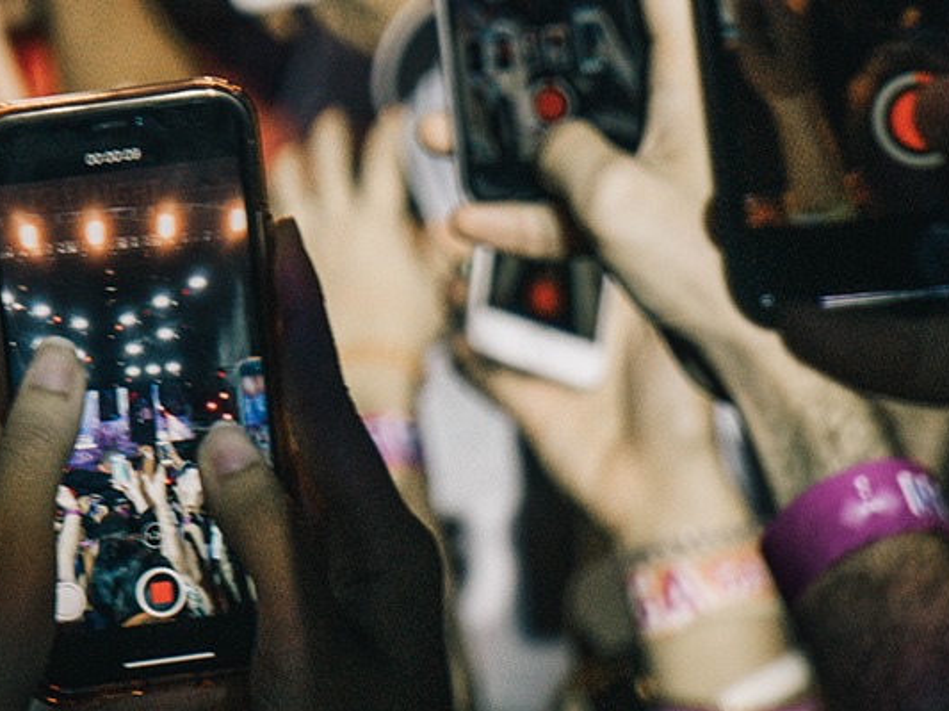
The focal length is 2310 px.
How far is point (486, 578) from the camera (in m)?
1.180
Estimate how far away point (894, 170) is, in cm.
62.1
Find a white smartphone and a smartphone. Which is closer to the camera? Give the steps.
White smartphone: at (538, 316), depth ≈ 89.7 cm
Smartphone: at (148, 343), depth ≈ 56.4 cm
Compare the depths: 56.4 < 89.7
Closer to the camera: smartphone
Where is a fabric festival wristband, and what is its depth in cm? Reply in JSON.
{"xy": [850, 519], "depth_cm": 67.2}
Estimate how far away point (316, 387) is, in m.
0.548
